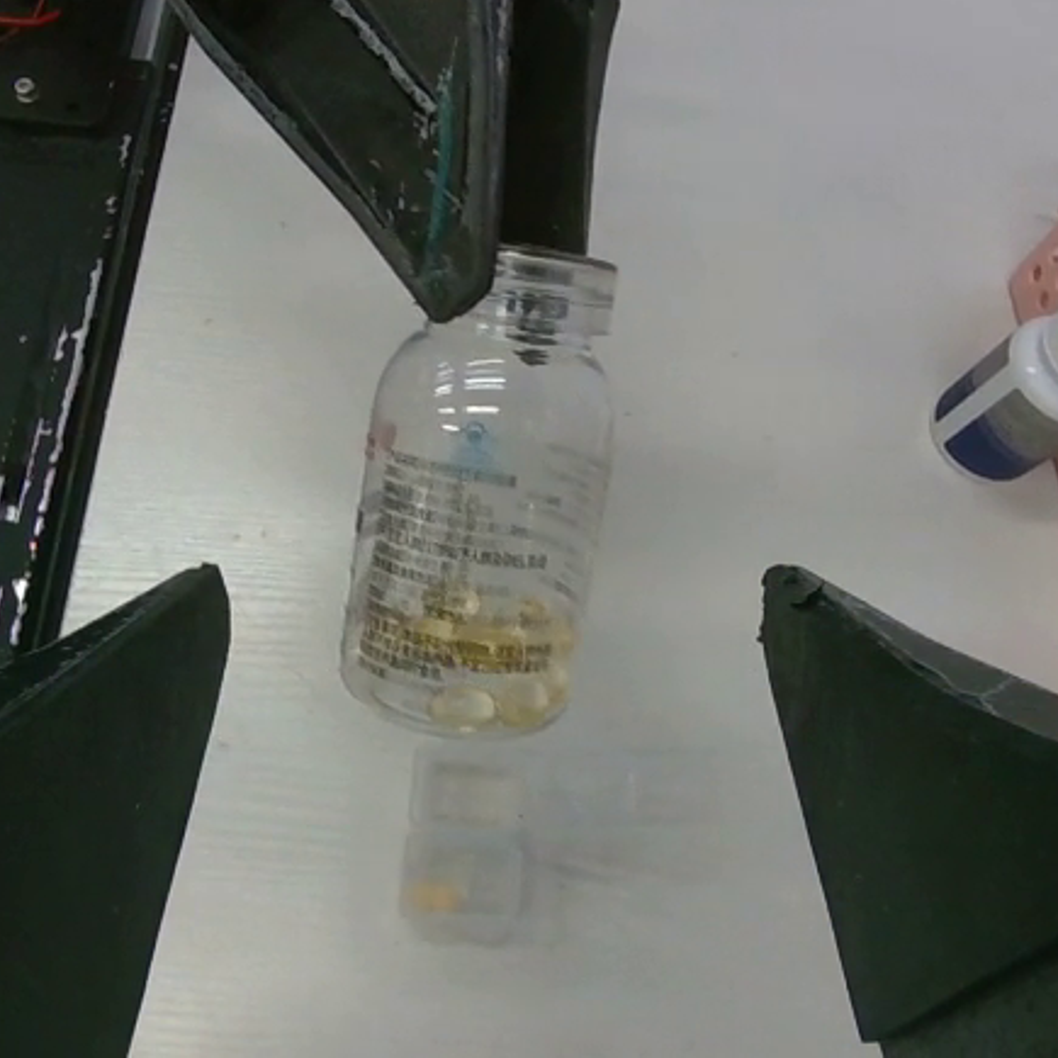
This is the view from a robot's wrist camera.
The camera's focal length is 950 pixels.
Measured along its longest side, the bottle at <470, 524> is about 9.1 cm.
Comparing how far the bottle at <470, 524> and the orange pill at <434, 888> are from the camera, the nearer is the bottle.
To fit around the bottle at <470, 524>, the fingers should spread 4.8 cm.
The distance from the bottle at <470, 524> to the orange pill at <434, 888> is 20.6 cm.
